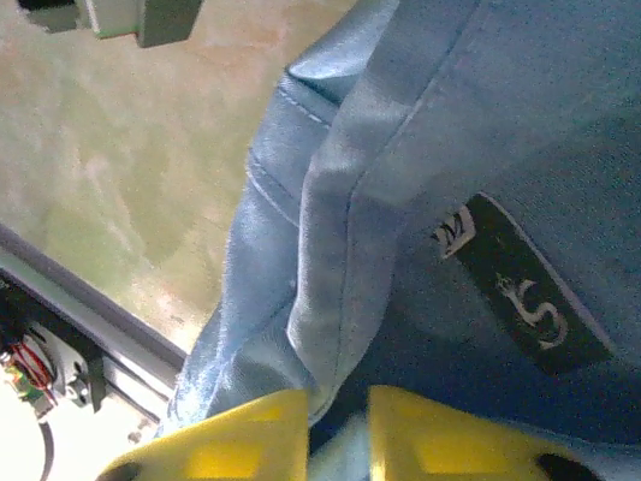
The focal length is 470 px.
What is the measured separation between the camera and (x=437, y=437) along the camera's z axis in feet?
0.233

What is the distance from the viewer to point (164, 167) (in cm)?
17.7

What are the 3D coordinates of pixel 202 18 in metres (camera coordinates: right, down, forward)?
(-0.035, -0.066, 0.137)

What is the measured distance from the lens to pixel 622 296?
8.2cm

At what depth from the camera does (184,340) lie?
0.230 meters

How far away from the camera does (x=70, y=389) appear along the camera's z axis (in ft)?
1.013

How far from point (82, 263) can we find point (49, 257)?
0.032m

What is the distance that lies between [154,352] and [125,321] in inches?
0.91

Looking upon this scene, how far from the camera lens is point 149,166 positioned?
18.0cm

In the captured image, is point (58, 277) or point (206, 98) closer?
point (206, 98)

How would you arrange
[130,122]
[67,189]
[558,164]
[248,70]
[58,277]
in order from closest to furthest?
[558,164] → [248,70] → [130,122] → [67,189] → [58,277]

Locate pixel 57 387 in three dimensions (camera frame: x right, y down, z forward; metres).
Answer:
(-0.181, 0.101, 0.327)

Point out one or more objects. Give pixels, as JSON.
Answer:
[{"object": "dark neck label", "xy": [529, 300]}]

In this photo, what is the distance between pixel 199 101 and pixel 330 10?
0.057 m

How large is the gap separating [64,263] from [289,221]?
0.198 m

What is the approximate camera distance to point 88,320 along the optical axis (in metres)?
0.270

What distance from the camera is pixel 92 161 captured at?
198 mm

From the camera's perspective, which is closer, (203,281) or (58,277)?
(203,281)
